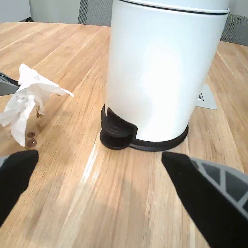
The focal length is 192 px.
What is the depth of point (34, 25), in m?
0.971
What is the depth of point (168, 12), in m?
0.209
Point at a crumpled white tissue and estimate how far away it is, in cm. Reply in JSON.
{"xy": [29, 99], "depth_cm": 28.5}
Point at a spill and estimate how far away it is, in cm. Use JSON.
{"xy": [31, 142], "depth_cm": 34.4}
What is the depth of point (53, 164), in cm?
31.0
